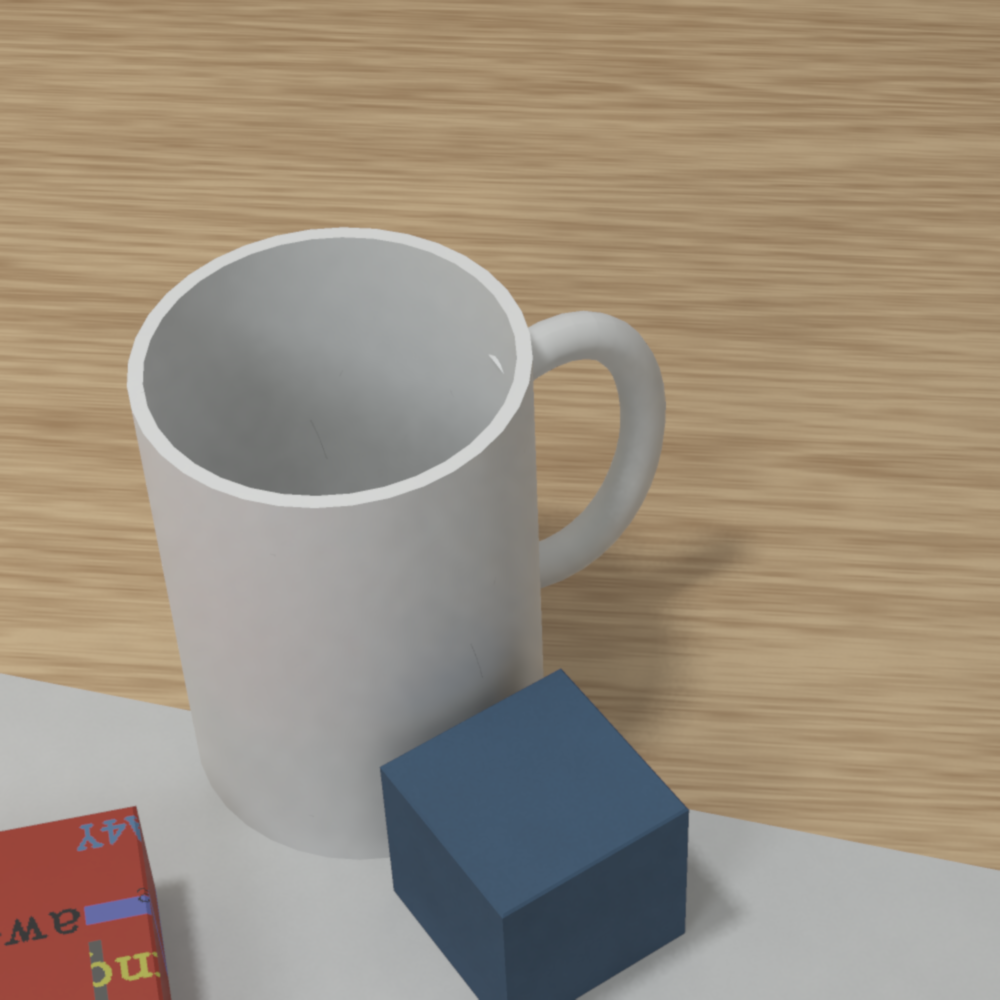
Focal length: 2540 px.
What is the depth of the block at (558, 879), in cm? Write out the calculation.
Real span ~ 6.2 cm
Edges: (463, 721), (616, 974)
Span in pixels = sqrt((616 - 463)**2 + (974 - 721)**2) = 296 px
Depth = focal length * real span / span in pixels = 2540 * 6.2 / 296 = 53.2 cm
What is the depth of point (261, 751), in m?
0.53
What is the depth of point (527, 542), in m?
0.51
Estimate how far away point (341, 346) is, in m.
0.54
